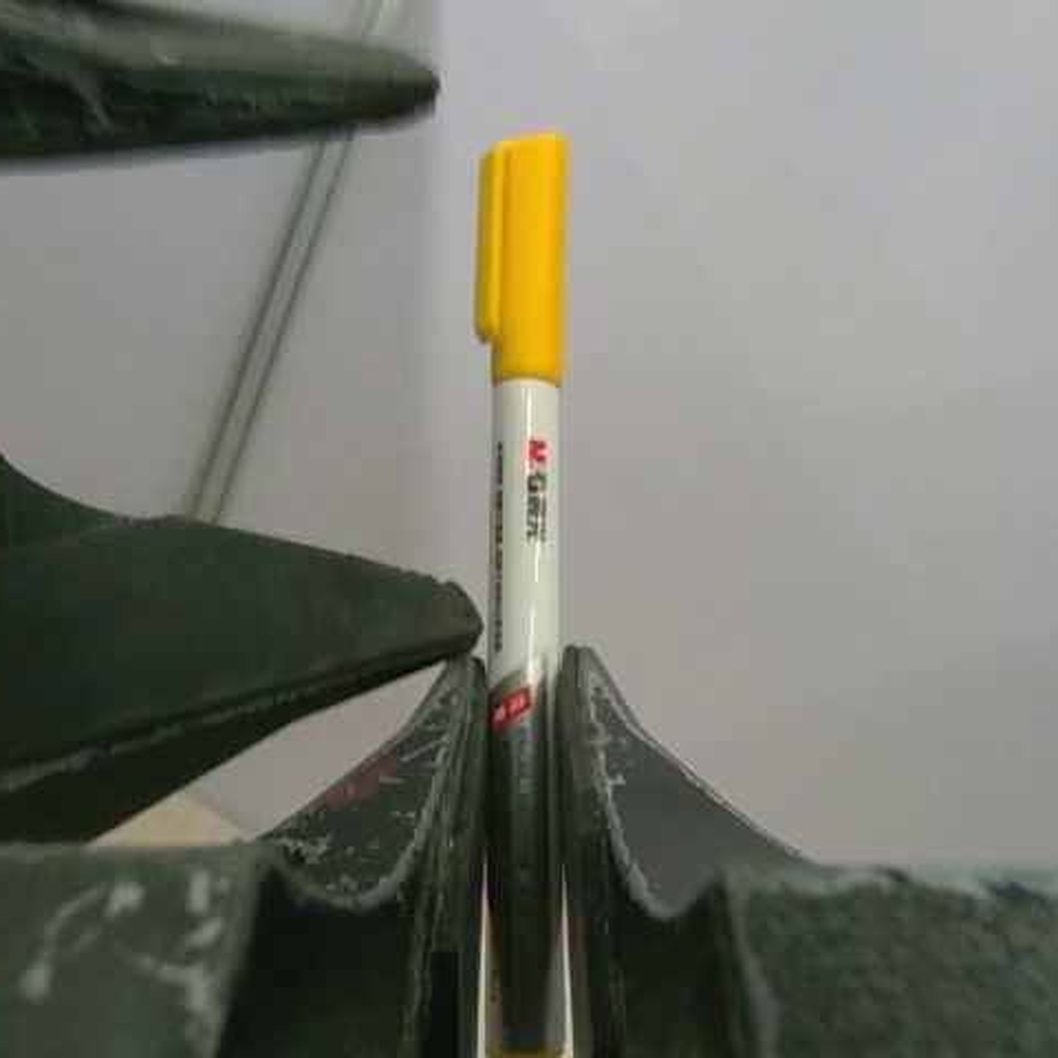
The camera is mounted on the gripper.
The distance between the lens and the yellow cap @ [525, 164] is 14.5 centimeters.
In reality, the yellow cap @ [525, 164] is 1.3 centimeters wide.
